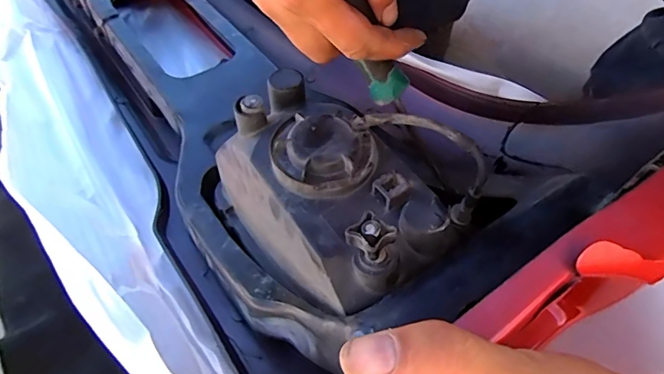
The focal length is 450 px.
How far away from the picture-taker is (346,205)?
262mm

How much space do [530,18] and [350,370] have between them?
69.2 cm

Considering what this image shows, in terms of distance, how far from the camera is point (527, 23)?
2.208 ft

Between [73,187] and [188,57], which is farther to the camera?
[188,57]

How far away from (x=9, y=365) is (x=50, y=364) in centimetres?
3.0

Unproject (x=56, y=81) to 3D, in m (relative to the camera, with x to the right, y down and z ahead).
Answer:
(-0.367, -0.140, 0.599)

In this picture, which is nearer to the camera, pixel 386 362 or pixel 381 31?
pixel 386 362

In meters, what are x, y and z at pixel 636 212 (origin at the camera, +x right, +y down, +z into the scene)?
(0.131, 0.011, 0.193)

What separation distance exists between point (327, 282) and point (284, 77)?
152mm

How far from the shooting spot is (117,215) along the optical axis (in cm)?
47.0

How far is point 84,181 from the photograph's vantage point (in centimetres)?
49.7

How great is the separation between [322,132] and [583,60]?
0.511 m

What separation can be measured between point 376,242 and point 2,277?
16.48 inches

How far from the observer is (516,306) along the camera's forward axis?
0.564 ft

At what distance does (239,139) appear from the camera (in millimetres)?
312

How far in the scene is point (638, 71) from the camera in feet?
1.350

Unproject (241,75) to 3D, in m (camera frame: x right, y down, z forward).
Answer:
(-0.107, -0.131, 0.528)

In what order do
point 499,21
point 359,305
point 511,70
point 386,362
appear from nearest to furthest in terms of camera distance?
point 386,362, point 359,305, point 511,70, point 499,21

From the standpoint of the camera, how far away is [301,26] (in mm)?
252

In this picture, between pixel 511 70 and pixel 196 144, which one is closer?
pixel 196 144

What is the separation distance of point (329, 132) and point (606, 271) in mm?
159

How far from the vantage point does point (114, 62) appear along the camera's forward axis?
2.217 feet

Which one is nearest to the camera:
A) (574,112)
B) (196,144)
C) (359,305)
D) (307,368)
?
(359,305)
